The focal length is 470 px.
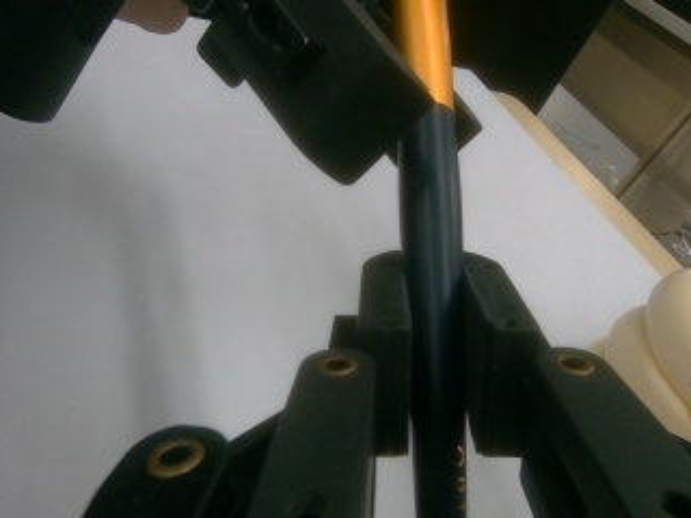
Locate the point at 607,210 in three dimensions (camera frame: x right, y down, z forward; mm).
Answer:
(291, -54, 497)

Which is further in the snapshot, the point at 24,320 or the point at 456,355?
the point at 24,320

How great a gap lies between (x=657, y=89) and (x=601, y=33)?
30.1 cm

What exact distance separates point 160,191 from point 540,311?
261mm

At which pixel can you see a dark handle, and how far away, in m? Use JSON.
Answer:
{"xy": [430, 195], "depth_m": 0.084}

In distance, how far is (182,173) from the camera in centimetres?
30.7

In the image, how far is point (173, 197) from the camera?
11.42 inches

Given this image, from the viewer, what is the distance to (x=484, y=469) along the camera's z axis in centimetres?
22.4

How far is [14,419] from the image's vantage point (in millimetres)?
186

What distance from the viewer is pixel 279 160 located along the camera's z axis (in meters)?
0.347

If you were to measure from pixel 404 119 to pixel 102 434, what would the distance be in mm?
183

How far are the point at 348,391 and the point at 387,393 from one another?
0.013 metres

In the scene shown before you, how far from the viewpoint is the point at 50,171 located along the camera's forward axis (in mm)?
276

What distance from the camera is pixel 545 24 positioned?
1.155 metres

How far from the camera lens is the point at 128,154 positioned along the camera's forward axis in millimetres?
305

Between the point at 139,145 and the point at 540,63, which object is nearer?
the point at 139,145

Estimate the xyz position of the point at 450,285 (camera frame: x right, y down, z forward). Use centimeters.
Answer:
(1.9, 0.5, 8.4)

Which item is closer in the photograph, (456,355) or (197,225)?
(456,355)
